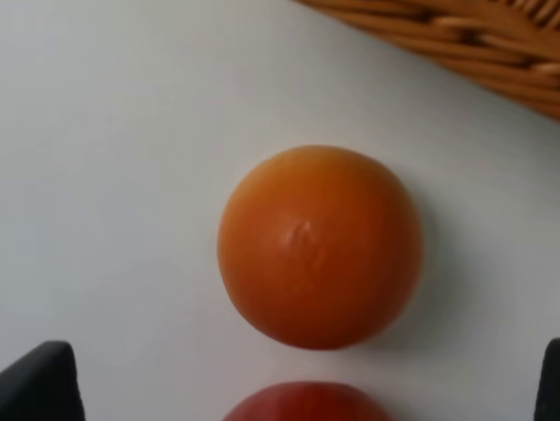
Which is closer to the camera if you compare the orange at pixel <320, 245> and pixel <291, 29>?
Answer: orange at pixel <320, 245>
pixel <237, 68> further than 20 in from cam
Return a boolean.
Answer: False
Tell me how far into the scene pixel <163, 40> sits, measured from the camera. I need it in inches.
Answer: 8.3
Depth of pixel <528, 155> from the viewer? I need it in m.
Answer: 0.209
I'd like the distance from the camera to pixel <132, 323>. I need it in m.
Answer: 0.230
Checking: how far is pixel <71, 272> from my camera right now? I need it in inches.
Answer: 9.0
